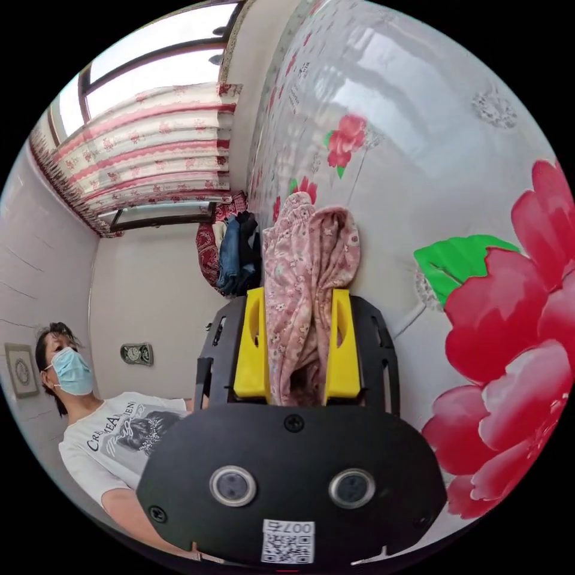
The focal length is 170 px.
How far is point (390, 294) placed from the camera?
0.12 m

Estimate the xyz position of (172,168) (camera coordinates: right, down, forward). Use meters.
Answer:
(-1.160, -1.288, 1.195)

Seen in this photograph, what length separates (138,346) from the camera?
167.7 cm

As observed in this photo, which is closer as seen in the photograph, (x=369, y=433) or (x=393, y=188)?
(x=369, y=433)

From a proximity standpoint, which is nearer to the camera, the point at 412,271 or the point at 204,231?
the point at 412,271

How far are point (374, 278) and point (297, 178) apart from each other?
281mm

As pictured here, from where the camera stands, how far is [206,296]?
209.6 centimetres

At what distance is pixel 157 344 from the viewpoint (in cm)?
180.4

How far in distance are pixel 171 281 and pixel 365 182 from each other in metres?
2.48

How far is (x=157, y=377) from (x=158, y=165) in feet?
8.36

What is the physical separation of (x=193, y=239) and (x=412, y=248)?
260.8cm

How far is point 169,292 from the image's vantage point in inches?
77.53

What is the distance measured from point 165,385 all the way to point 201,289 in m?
1.43

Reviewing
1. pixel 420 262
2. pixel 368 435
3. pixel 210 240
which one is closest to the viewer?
pixel 368 435

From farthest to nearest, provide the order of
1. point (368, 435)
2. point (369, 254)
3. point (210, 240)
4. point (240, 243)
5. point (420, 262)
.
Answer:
point (210, 240)
point (240, 243)
point (369, 254)
point (420, 262)
point (368, 435)

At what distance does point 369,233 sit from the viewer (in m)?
0.14

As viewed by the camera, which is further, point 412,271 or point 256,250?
point 256,250

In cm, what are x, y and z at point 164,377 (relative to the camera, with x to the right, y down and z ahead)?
(-162.2, 111.9, 174.7)

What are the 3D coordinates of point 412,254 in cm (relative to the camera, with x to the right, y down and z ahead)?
(8.9, -2.8, 9.7)

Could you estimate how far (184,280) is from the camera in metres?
2.05

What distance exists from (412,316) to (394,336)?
21mm

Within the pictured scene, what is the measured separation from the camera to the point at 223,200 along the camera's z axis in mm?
1754

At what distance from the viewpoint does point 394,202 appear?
105 mm
